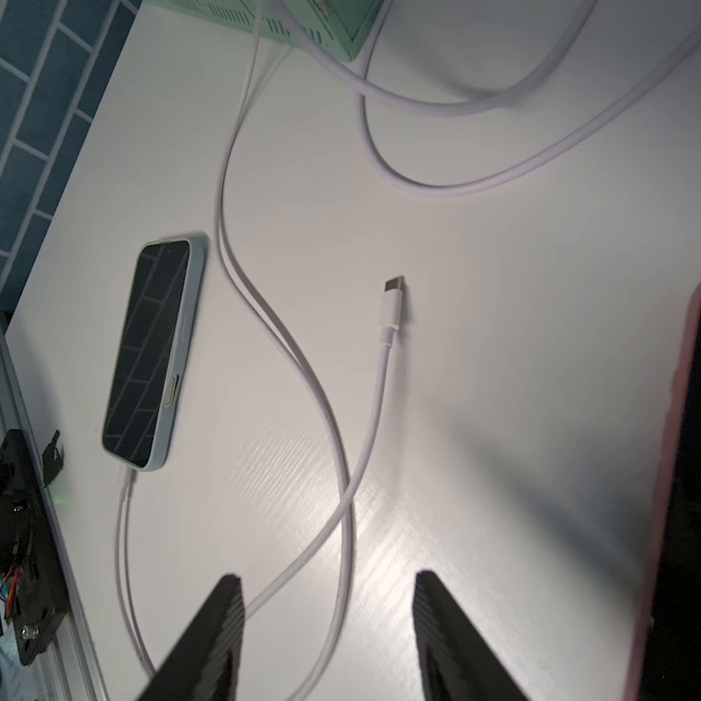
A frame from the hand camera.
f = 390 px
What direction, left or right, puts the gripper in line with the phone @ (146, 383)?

From what I can see, left.

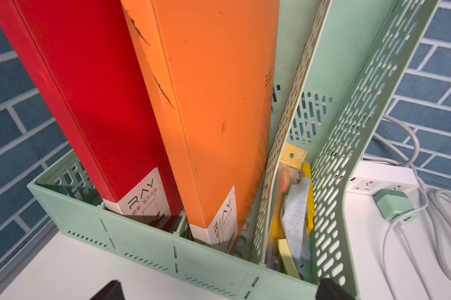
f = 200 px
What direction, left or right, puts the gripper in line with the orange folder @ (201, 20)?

From what I can see, left.

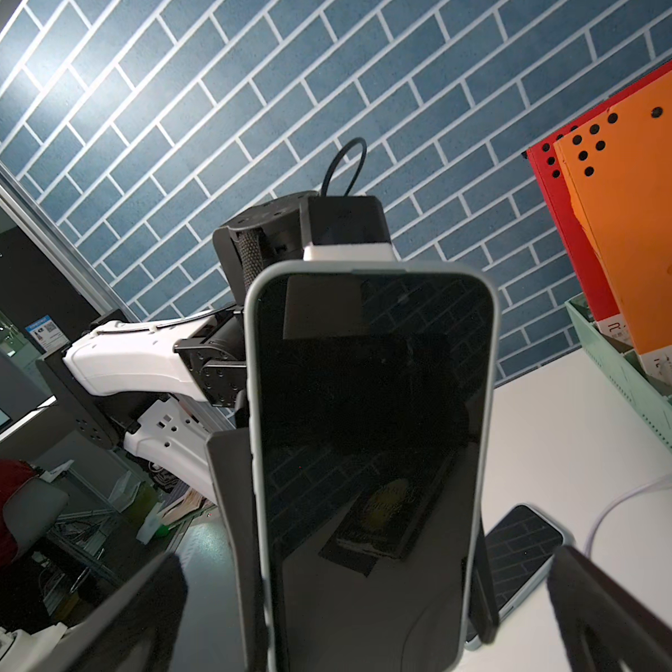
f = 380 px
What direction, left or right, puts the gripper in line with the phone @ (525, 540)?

From what I can see, right.

